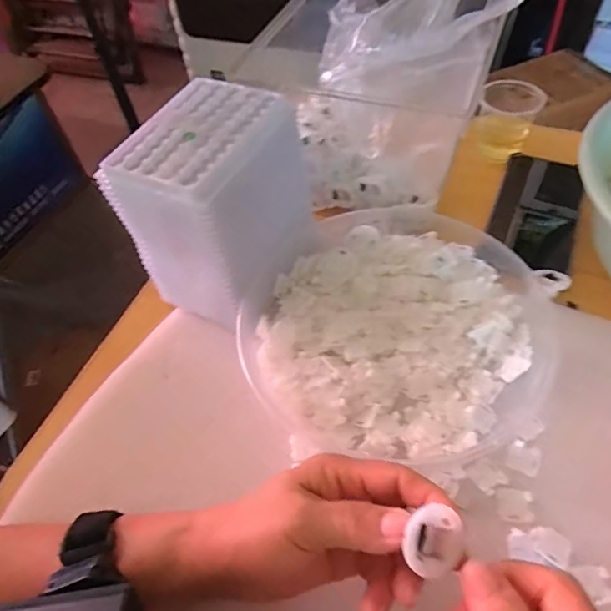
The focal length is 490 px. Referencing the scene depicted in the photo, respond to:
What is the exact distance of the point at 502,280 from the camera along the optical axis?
0.406m

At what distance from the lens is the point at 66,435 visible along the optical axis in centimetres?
36.0

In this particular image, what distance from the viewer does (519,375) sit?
35.7cm

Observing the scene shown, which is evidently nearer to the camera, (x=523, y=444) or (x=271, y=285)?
(x=523, y=444)

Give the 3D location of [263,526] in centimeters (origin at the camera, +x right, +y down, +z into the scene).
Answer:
(-2.1, 11.2, 24.7)

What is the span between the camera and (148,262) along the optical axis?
0.414 m

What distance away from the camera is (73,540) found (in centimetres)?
26.8

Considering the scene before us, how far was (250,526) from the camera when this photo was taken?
0.250 meters

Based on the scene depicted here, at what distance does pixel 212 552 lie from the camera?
9.95 inches

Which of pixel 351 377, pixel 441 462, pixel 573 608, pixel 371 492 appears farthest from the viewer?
pixel 351 377

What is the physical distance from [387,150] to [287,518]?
0.314 metres

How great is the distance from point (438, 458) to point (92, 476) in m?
0.256

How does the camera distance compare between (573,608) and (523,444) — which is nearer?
(573,608)

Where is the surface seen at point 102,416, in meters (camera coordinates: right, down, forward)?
(-0.156, 0.085, 0.373)

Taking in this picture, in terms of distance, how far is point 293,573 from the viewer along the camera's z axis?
26.0cm

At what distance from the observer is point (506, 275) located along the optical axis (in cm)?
41.0

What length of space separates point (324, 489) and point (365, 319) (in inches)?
6.62

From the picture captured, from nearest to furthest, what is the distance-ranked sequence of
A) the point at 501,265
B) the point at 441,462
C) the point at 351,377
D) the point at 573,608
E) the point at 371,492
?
the point at 573,608
the point at 371,492
the point at 441,462
the point at 351,377
the point at 501,265

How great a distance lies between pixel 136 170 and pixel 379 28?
0.713 ft

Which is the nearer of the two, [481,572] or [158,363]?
[481,572]

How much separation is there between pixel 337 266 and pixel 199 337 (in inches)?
5.18

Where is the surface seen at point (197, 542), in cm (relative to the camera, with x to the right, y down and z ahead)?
(-5.8, 12.7, 26.1)

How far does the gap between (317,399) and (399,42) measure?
285 millimetres
